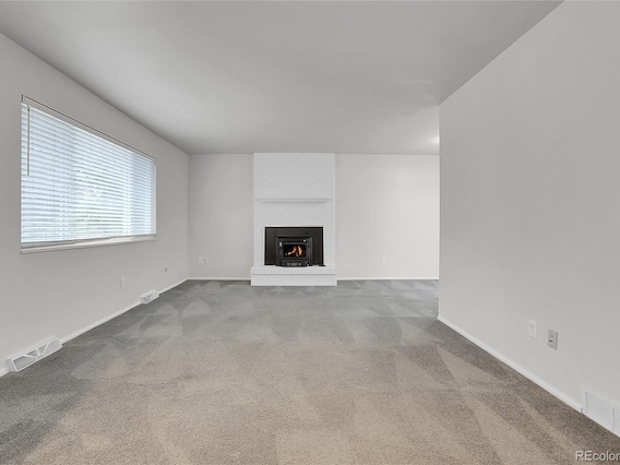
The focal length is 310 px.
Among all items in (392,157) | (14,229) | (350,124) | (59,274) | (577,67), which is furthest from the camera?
(392,157)

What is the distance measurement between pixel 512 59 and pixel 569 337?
203cm

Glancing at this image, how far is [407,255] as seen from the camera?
21.1 feet

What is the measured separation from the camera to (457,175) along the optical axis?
128 inches

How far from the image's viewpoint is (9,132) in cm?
225

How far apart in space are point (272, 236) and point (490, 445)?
16.2ft

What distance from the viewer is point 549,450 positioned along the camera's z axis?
1.53 metres

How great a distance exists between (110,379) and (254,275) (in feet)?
11.6

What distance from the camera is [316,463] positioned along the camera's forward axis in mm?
1408

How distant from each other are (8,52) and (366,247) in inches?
219

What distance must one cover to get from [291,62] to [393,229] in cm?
440

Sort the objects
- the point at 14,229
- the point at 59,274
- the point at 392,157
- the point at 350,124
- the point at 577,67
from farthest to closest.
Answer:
the point at 392,157, the point at 350,124, the point at 59,274, the point at 14,229, the point at 577,67

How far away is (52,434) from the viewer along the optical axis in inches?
60.4

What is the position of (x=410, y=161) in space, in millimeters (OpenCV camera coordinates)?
(2030, -1448, 6436)

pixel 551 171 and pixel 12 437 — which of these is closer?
pixel 12 437

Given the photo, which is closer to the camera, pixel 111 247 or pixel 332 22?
pixel 332 22

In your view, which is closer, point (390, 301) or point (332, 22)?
point (332, 22)

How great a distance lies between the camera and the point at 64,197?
112 inches

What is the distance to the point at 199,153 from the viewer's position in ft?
19.8

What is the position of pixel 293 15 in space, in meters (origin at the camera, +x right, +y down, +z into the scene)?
(-0.12, -1.42, 2.05)

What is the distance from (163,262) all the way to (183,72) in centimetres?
324

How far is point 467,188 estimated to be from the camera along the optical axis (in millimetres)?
3090

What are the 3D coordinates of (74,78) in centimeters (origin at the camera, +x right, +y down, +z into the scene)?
(-222, -145, 285)
